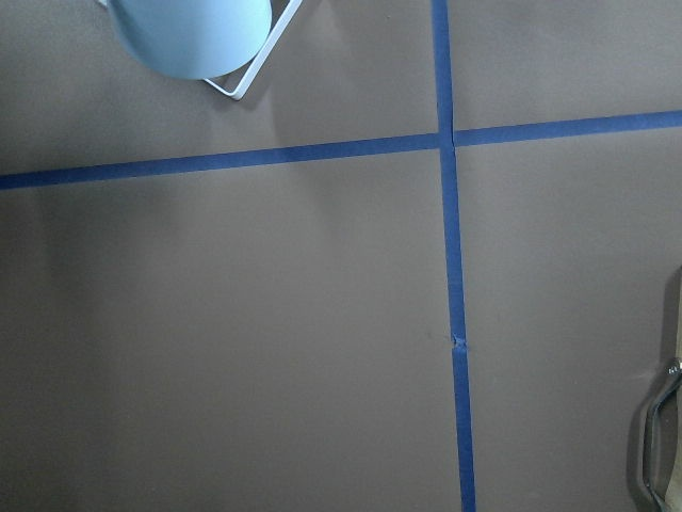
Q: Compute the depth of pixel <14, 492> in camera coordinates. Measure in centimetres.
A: Estimated at 37 centimetres.
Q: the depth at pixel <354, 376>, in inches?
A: I'd estimate 13 inches.
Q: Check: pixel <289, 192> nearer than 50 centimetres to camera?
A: yes
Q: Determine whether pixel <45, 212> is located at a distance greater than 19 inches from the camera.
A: no
